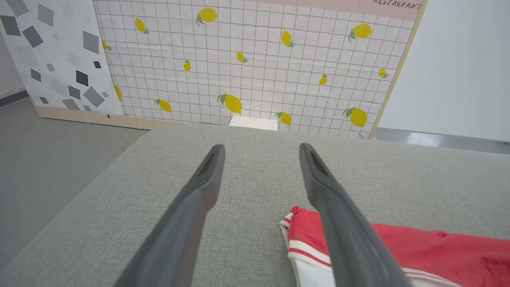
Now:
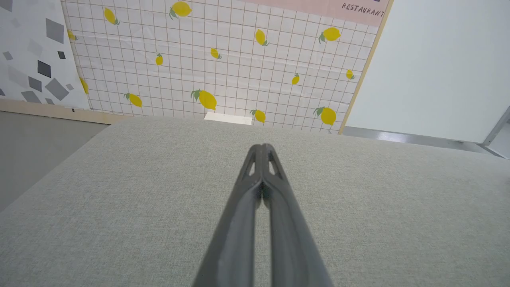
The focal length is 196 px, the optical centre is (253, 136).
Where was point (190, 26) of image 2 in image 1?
[216, 31]
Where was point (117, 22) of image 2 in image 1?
[147, 31]
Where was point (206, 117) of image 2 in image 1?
[232, 121]
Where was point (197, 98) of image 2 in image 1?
[223, 102]
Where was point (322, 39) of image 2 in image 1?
[352, 37]
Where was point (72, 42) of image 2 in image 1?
[106, 52]
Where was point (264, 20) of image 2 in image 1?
[290, 21]
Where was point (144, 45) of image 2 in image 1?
[172, 52]
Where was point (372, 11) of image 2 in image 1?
[407, 4]
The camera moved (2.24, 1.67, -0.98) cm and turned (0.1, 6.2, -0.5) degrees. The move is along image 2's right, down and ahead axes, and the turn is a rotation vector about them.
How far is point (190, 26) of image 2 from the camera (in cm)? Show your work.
Same point in image 1: (216, 31)
Lens distortion: small
Without the rotation = (216, 31) rotated by (-0.1, -6.2, 0.5) degrees = (194, 28)
Shift in x = 194 - 190 = 4 px, too small to triangulate
Depth by eye ≈ 76.6 cm
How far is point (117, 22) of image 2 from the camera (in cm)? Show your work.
Same point in image 1: (147, 31)
Lens distortion: small
Without the rotation = (147, 31) rotated by (-0.1, -6.2, 0.5) degrees = (119, 23)
Shift in x = 119 - 117 = 2 px, too small to triangulate
Depth by eye ≈ 75.6 cm
